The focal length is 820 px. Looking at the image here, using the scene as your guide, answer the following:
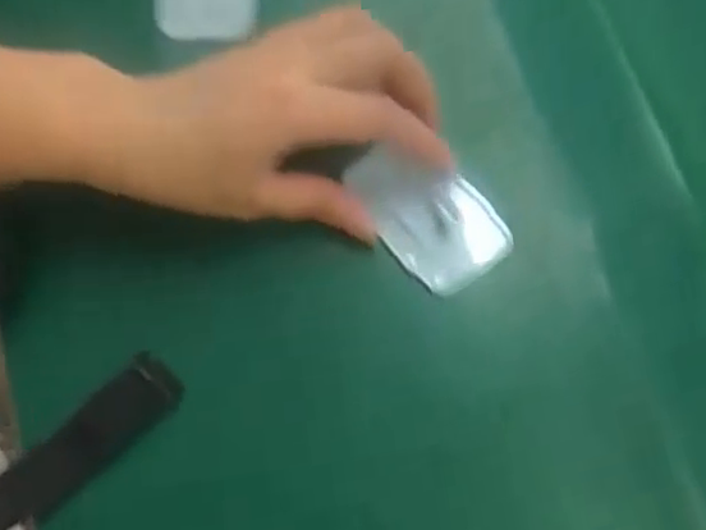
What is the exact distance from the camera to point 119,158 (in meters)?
0.31

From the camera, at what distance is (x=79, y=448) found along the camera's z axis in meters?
0.32

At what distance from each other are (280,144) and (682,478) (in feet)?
1.25

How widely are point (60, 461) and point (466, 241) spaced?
0.18 metres

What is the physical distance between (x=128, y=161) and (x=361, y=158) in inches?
3.60

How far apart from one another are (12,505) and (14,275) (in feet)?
0.29

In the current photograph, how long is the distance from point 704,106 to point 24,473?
1.723 ft

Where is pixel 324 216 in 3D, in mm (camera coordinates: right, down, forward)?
(-12, -20, 340)

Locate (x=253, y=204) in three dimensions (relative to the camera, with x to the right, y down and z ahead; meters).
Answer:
(-0.040, -0.024, 0.334)

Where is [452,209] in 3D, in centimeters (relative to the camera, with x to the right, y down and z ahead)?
(4.2, -2.4, 34.9)

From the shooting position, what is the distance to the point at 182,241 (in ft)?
1.16

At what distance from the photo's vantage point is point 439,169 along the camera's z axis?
0.34 meters

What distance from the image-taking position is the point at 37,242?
335 mm

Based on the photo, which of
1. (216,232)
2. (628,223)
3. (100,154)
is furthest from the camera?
(628,223)

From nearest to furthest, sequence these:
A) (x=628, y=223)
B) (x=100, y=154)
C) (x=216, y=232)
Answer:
1. (x=100, y=154)
2. (x=216, y=232)
3. (x=628, y=223)

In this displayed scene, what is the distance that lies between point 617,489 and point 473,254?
0.29 metres

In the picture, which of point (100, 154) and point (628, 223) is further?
point (628, 223)

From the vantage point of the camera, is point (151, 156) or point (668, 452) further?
point (668, 452)

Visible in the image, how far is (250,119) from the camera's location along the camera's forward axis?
0.31 meters

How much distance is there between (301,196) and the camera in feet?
1.10

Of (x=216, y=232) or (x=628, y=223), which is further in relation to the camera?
(x=628, y=223)

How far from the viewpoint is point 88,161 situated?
31.2 cm

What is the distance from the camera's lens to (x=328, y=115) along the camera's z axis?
323 millimetres
